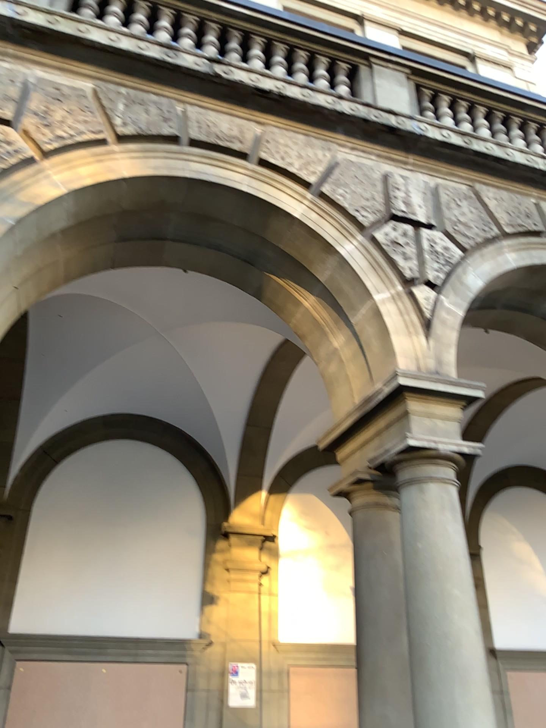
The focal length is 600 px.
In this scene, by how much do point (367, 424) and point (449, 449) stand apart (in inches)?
28.5

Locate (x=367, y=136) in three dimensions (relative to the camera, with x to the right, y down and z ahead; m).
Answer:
(0.74, -1.70, 4.68)

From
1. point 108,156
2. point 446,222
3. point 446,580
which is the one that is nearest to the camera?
point 446,580

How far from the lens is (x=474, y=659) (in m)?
3.09

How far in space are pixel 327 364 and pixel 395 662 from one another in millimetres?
2171

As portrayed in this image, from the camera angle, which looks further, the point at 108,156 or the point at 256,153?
the point at 256,153

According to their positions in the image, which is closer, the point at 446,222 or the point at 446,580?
the point at 446,580

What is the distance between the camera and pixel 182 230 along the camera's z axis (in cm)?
459

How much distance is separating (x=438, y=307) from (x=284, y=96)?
1.93 meters

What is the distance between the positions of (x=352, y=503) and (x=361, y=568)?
0.44 m

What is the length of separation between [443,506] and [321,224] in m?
2.04

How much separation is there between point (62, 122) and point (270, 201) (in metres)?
1.43

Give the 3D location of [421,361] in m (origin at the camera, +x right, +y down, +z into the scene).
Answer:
(0.98, 0.03, 3.99)

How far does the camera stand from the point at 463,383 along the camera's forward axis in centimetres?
381

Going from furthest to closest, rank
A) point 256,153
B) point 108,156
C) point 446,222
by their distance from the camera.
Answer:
point 446,222
point 256,153
point 108,156

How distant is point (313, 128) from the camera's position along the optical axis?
4.60 metres

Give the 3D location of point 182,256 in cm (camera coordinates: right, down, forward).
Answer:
(-72, -81, 486)

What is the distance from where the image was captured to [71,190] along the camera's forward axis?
3.72m

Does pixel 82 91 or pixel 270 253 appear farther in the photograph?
pixel 270 253

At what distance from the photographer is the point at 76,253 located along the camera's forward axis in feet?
14.4

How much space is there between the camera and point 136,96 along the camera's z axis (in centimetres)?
415

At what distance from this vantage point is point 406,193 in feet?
15.0

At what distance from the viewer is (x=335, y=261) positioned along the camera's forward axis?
14.0 feet
